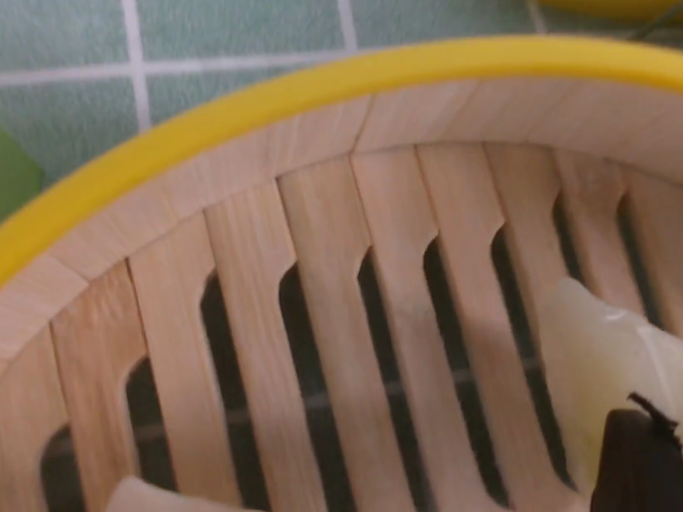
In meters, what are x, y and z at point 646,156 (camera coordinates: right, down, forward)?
(0.065, -0.021, 0.155)

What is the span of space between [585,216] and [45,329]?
0.11 m

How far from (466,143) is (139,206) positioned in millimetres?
71

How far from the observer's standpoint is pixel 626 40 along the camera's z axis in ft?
0.65

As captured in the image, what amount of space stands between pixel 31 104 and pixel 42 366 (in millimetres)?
68

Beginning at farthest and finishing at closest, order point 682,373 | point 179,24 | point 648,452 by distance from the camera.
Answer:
point 179,24 > point 682,373 > point 648,452

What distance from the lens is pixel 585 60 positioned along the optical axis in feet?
0.42

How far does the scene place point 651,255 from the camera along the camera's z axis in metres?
0.16

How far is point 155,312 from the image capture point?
142 mm

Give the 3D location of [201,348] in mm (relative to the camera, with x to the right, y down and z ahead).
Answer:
(-26, 17, 141)

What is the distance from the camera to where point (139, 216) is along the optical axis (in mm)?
127

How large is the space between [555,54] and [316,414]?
7.9 cm

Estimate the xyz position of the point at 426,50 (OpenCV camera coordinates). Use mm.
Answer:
(14, -34, 124)

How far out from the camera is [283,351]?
145 mm

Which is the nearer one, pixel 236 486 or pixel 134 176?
pixel 134 176

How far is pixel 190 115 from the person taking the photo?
116 millimetres

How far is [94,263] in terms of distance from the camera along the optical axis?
0.430 feet

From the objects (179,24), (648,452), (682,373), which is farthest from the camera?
(179,24)

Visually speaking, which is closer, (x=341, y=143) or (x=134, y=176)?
(x=134, y=176)

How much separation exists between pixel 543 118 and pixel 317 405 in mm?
71

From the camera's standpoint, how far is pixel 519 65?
12.7 centimetres

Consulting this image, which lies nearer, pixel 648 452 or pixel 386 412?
pixel 648 452

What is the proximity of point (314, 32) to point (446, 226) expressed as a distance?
0.07m
